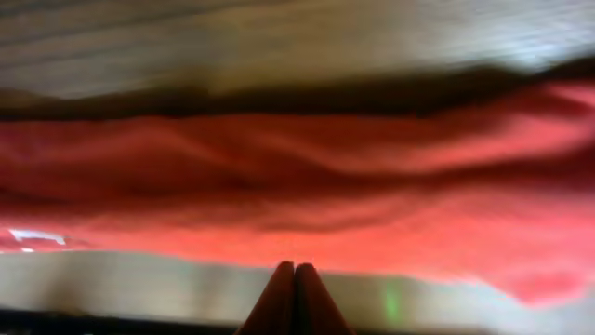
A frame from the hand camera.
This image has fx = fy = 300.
### Tell me how far it is between pixel <346, 169> and pixel <471, 87>. Measure in cm.
5.9

### What's the spatial distance between pixel <373, 196> and pixel <61, 119>? Measure in cm.
16.3

### Depth reading at pixel <541, 60>? Measure in cm.
10.4

